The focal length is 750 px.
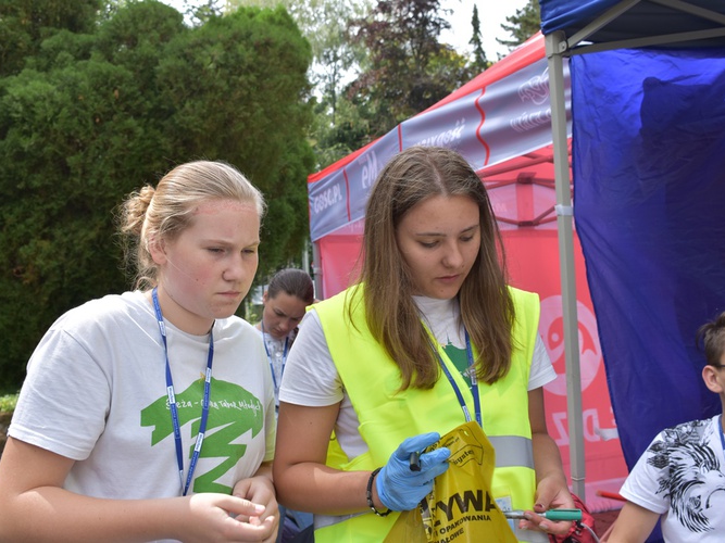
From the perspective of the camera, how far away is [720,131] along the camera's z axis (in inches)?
118

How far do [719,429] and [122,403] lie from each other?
1.86 metres

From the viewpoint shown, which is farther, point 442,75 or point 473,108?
point 442,75

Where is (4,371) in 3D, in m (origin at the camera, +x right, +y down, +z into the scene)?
(-4.82, 1.36, 9.99)

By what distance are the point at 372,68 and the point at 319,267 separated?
2085cm

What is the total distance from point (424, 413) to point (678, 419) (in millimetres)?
1664

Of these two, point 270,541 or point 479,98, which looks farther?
point 479,98

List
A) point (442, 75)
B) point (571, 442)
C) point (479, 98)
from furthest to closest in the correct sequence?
point (442, 75) → point (479, 98) → point (571, 442)

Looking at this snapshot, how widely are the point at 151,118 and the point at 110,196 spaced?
103 centimetres

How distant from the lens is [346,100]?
34117 mm

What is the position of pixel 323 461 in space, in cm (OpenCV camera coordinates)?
(-9, 44, 174)

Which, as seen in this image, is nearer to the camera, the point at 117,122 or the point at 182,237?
the point at 182,237

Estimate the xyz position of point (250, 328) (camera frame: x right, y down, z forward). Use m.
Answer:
(-0.28, 0.14, 1.84)

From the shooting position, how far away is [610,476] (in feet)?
16.6

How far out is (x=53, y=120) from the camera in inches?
326

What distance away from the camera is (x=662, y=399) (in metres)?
2.91

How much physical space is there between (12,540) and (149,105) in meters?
7.94

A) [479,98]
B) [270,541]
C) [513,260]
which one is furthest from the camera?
[513,260]

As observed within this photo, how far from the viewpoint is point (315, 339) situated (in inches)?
69.1

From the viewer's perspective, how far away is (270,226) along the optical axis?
1183 centimetres

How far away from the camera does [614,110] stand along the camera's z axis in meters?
3.08

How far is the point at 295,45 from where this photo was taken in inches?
364

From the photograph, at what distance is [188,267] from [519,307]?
0.84 metres
